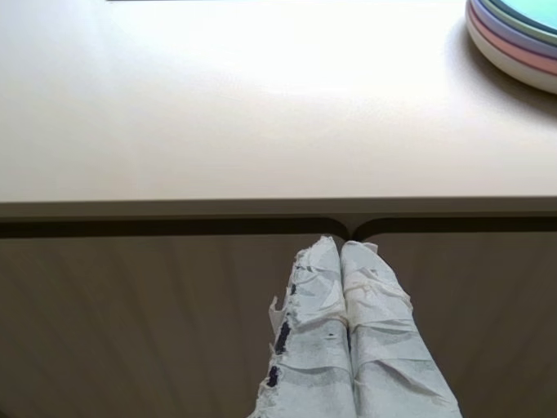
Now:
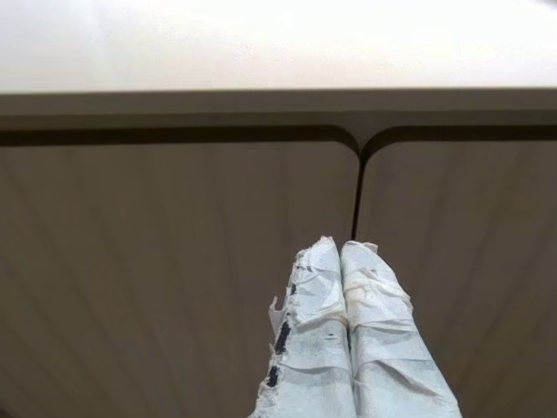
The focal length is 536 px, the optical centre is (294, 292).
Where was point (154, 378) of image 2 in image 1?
[168, 408]
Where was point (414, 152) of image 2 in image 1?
[396, 240]
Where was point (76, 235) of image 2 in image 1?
[108, 299]
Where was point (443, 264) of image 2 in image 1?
[425, 319]
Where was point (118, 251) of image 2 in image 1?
[143, 310]
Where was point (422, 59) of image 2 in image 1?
[403, 166]
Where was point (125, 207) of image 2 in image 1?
[152, 279]
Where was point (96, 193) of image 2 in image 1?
[128, 269]
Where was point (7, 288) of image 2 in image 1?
[44, 338]
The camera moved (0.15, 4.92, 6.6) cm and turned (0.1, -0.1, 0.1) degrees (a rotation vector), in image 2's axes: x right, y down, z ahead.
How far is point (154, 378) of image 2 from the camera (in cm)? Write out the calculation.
In image 1: (168, 408)
Lens distortion: small
Corrected for the turn = (168, 408) rotated by (-0.1, 0.1, -0.1) degrees = (169, 409)
Parallax in y = 409 - 378 = 31 px
Pixels from centre = 409 - 292 = 117 px
Depth = (focal length * move down - pixels from centre * move ahead) / parallax = (536 * 4.92 - 117 * 6.6) / 31 = (2637.12 - 772.2) / 31 = 1864.92 / 31 = 60.2 cm
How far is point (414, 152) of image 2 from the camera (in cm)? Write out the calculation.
In image 1: (396, 240)
Lens distortion: small
Corrected for the turn = (396, 240) rotated by (-0.1, 0.1, -0.1) degrees = (397, 241)
Parallax in y = 241 - 152 = 89 px
Pixels from centre = 241 - 292 = -51 px
Depth = (focal length * move down - pixels from centre * move ahead) / parallax = (536 * 4.92 - (-51) * 6.6) / 89 = (2637.12 - (-336.6)) / 89 = 2973.72 / 89 = 33.4 cm
